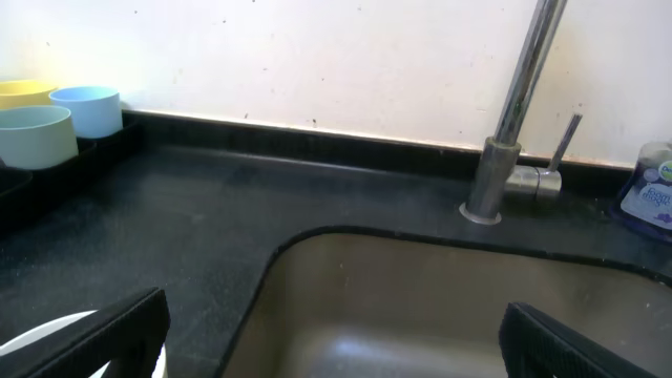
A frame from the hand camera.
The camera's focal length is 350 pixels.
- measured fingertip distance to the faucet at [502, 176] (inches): 13
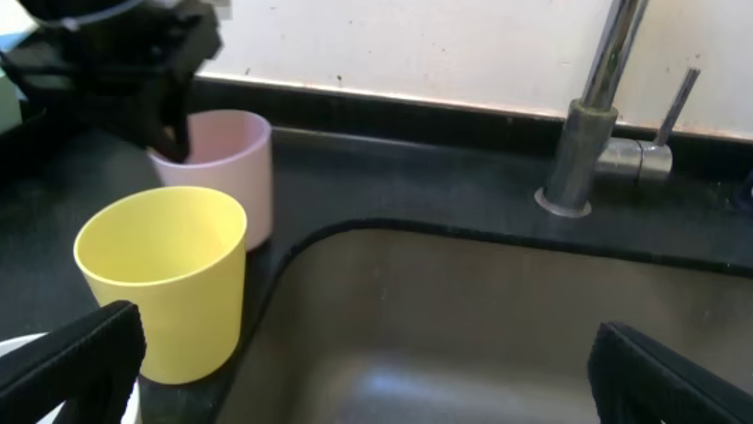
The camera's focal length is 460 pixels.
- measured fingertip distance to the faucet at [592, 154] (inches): 13
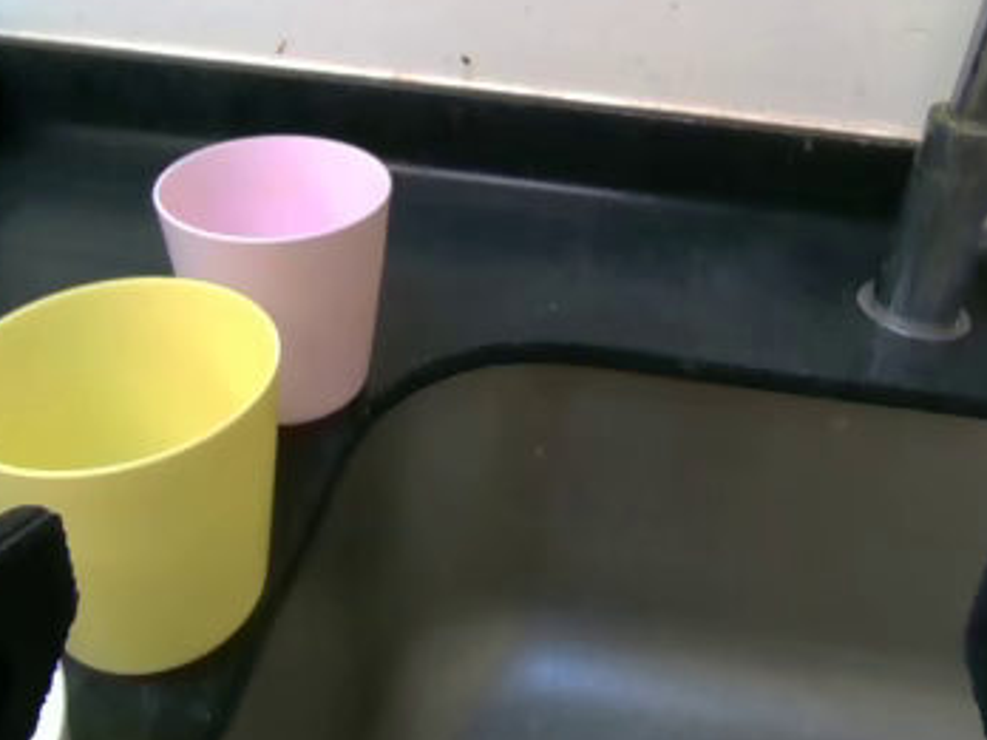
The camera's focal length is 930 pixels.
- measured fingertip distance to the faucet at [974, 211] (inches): 13
